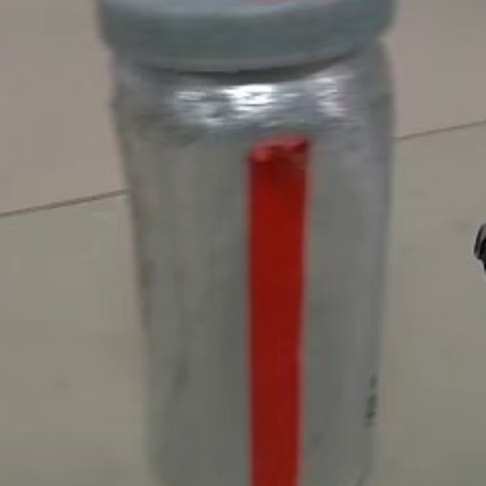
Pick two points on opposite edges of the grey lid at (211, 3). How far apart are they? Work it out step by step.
True size ≈ 4.0 cm
Endpoints: (96, 3), (393, 3)
Apparent size = 393 − 96 = 297 px
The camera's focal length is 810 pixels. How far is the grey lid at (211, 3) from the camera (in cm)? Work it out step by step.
Depth = focal length × true size ÷ apparent size = 810 × 4.0 ÷ 297 = 10.9 cm
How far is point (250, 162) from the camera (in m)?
0.118
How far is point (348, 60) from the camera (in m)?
0.114
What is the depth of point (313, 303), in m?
0.133
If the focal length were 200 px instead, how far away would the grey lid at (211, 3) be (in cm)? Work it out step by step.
Depth = focal length × true size ÷ apparent size = 200 × 4.0 ÷ 297 = 2.7 cm
